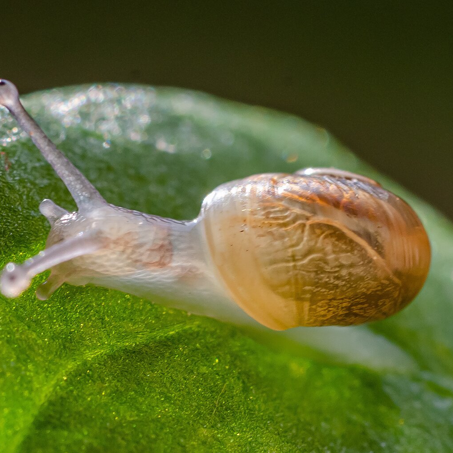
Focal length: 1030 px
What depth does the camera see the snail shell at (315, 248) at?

Its depth is about 3.2 centimeters.

